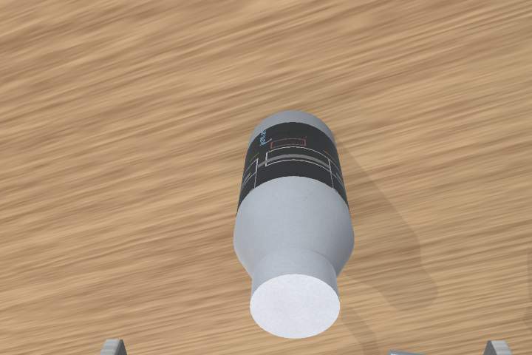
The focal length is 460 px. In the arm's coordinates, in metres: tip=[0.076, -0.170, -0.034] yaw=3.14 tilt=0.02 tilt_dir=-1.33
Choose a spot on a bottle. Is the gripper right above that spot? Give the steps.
Bottle: pixel (293, 225)
Going straight down, the gripper lands at: (300, 300)
Error right in the image: about -0.002 m
Error up in the image: about 0.014 m
Image right, in the arm's axes = (cos(yaw), sin(yaw)) = (cos(3.14), sin(3.14)) = (-1.000, 0.002)
Image up, in the arm's axes = (-sin(yaw), cos(yaw)) = (-0.002, -1.000)
Move = error right * image right + error up * image up = -0.002 * (-1.000, 0.002) + 0.014 * (-0.002, -1.000) = (0.002, -0.014) m
New position = tip + move = (0.076, -0.170) + (0.002, -0.014) = (0.078, -0.184) m
Length of the move = sqrt(0.002^2 + (-0.014)^2) = 0.014 m
Lined up (within 0.02 m)? 0.014 < 0.02, so yes
